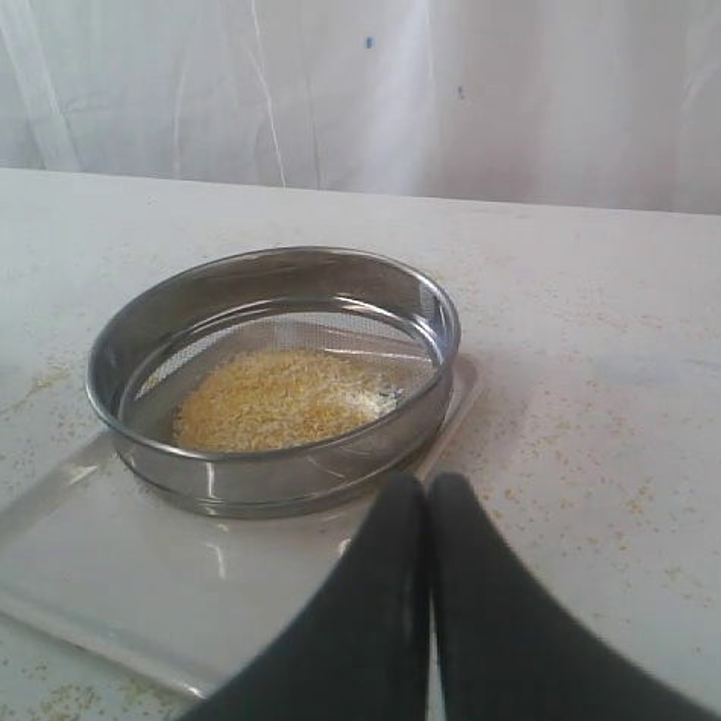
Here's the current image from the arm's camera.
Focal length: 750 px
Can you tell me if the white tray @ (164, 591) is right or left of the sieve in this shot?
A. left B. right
A
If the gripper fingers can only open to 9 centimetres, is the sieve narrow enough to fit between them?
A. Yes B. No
B
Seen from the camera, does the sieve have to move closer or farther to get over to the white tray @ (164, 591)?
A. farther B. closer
B
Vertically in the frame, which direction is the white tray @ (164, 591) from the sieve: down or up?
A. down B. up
A
